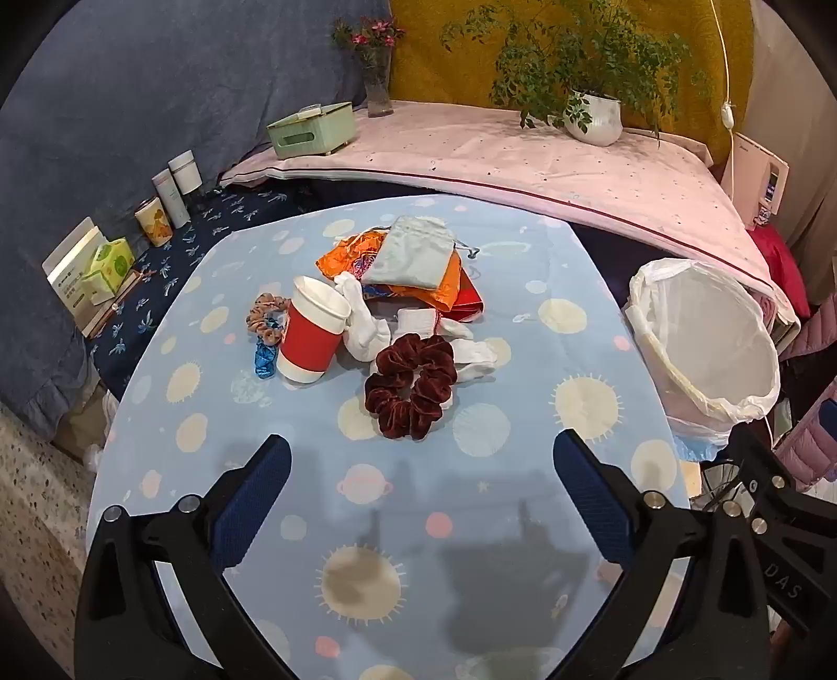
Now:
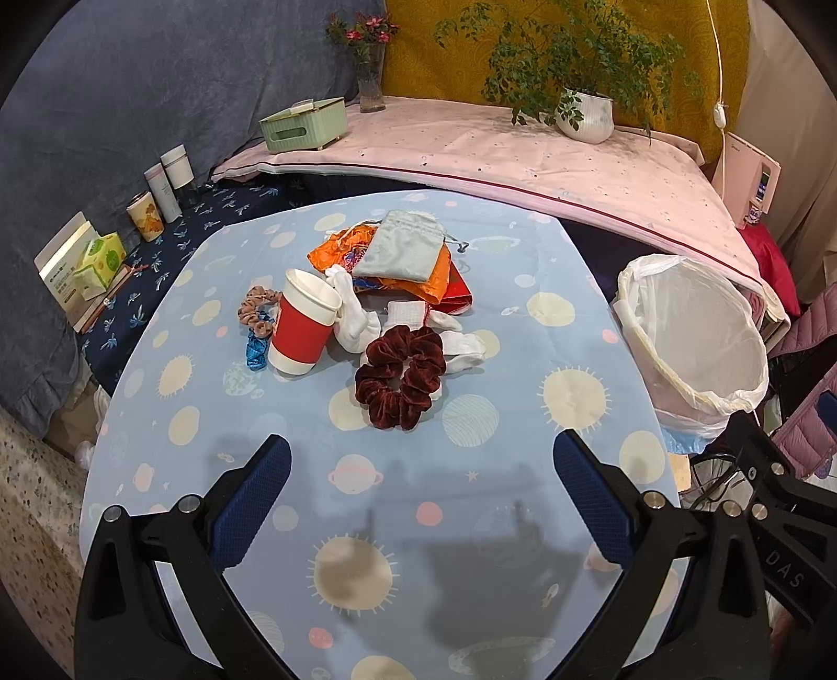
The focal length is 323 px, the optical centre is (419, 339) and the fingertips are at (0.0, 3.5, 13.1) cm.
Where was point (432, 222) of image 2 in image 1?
[442, 227]
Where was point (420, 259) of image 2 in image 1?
[430, 265]
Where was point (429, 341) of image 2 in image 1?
[439, 350]
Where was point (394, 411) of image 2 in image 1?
[404, 421]
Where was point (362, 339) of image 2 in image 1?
[371, 348]
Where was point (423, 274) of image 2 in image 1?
[433, 281]
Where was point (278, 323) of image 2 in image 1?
[287, 330]
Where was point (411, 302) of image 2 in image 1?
[421, 310]
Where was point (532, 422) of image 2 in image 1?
[544, 431]
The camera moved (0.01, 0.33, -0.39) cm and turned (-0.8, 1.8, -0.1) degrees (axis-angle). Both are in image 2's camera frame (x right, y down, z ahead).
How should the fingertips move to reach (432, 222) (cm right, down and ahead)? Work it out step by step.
Match in image 1: (442, 227)
Lens distortion: small
With the camera's turn undone = (442, 227) rotated by (0.8, -1.8, 0.1) degrees = (432, 222)
Shift in x = 432 - 432 = 0 px, too small to triangulate
Depth by eye ≈ 33.4 cm
Right of the camera ≈ 1.4 cm
Down from the camera ≈ -12.8 cm
Offset = (right, down, depth) - fingertips = (1.4, -12.8, 33.4) - (0.0, 3.5, 13.1) = (1.4, -16.3, 20.3) cm
Between the fingers? no
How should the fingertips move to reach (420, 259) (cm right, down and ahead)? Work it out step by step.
Match in image 1: (430, 265)
Lens distortion: small
With the camera's turn undone = (430, 265) rotated by (0.8, -1.8, 0.1) degrees = (420, 260)
Shift in y = 260 - 259 = 1 px, too small to triangulate
Depth by eye ≈ 29.6 cm
Right of the camera ≈ 0.1 cm
Down from the camera ≈ -7.5 cm
Offset = (right, down, depth) - fingertips = (0.1, -7.5, 29.6) - (0.0, 3.5, 13.1) = (0.1, -11.0, 16.5) cm
Between the fingers? no
